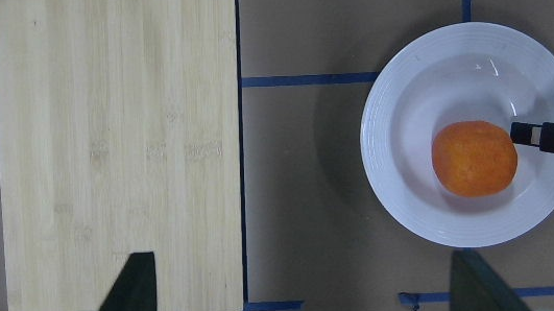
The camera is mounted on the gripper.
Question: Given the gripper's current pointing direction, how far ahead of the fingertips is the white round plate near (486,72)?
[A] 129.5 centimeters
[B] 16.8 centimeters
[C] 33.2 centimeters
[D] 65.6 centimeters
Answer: C

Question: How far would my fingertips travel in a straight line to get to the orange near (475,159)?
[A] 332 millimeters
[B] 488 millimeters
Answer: A

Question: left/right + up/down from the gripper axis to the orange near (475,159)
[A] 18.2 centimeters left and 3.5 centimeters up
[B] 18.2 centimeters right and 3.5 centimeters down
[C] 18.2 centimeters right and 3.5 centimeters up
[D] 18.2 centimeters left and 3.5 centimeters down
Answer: B

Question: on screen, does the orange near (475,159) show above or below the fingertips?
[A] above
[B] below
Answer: A

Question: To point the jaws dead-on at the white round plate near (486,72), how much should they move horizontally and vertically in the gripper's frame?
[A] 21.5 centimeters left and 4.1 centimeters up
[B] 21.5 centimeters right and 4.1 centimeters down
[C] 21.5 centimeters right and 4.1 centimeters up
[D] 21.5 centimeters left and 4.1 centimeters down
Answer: C

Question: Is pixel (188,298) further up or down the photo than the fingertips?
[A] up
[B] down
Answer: B

